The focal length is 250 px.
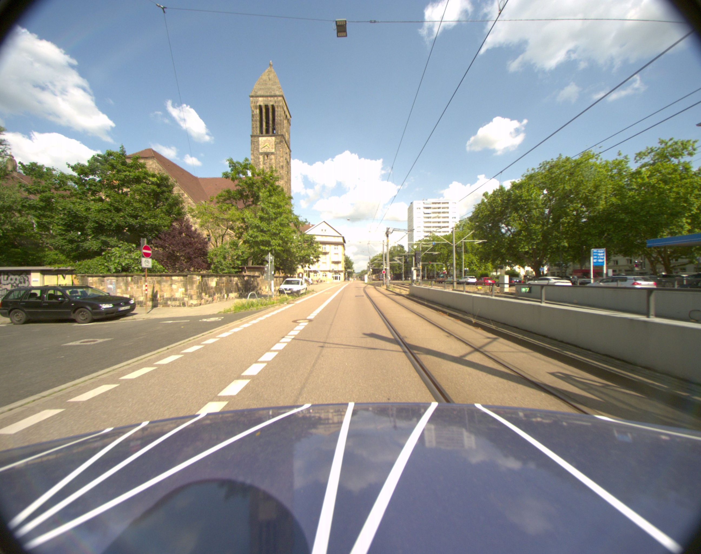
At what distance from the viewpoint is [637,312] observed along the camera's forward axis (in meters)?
10.5

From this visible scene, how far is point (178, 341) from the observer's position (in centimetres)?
699

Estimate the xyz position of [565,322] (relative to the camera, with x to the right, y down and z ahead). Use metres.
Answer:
(4.14, 0.83, 4.78)

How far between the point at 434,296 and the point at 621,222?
143 ft

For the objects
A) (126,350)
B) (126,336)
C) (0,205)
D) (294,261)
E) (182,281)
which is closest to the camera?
(126,350)

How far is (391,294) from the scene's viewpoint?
21497 mm

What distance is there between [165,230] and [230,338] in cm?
1651

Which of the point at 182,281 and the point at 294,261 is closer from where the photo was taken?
the point at 182,281

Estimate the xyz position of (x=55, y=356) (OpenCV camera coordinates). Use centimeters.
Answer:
(-710, 184, 590)

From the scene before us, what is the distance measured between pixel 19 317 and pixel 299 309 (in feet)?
35.5

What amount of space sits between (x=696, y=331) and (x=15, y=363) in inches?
747

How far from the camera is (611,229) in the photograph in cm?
3618

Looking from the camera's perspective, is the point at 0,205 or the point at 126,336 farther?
the point at 0,205

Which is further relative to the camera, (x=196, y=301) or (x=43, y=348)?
(x=196, y=301)

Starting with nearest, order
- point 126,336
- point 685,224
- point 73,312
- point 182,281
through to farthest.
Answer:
1. point 126,336
2. point 73,312
3. point 182,281
4. point 685,224

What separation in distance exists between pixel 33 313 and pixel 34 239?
19.5 metres

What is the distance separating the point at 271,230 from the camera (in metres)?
15.1

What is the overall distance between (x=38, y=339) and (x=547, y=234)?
52750 millimetres

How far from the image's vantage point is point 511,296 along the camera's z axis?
18.5 metres

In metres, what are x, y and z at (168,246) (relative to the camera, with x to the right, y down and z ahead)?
(-13.85, -2.51, 18.61)

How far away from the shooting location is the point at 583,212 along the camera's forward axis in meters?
44.3

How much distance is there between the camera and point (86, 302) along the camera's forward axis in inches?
385

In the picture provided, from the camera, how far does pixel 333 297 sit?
768 inches
